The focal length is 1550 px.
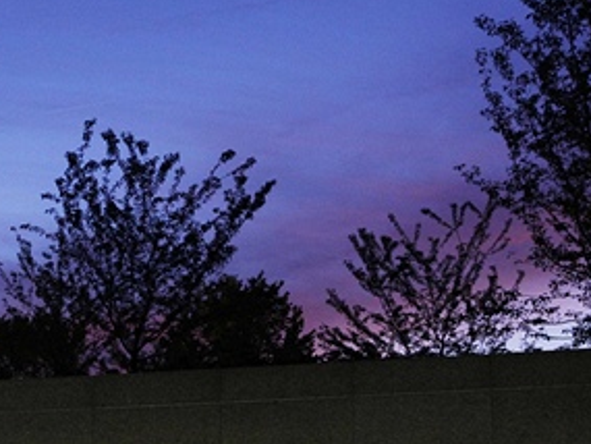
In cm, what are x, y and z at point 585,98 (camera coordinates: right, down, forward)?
(534, -227, 2920)

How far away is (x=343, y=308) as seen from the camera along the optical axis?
3800 centimetres

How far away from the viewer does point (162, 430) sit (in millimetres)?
17827

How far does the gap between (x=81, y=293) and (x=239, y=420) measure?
684 inches

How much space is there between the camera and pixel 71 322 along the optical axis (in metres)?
34.2

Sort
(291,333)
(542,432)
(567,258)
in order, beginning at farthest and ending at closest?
(291,333), (567,258), (542,432)

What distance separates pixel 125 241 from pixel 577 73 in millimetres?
10954

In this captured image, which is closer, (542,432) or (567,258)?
(542,432)

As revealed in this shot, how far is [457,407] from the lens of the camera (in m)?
16.5

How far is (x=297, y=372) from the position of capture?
57.5ft

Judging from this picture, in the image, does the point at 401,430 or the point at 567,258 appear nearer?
the point at 401,430

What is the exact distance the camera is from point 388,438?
16.7 metres

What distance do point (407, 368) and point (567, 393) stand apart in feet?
5.79

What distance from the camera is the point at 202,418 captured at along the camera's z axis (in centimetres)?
1770

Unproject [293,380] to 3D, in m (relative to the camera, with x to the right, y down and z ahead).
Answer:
(-0.02, 1.79, 17.44)

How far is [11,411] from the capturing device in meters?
18.7

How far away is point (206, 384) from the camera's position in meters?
17.8

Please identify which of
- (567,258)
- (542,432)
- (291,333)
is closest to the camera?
(542,432)

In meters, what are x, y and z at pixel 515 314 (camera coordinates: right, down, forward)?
(4.74, 2.00, 33.99)

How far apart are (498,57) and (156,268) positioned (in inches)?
362

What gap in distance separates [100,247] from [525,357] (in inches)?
759

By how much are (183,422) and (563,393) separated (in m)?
4.37

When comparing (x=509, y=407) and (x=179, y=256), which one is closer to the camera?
(x=509, y=407)
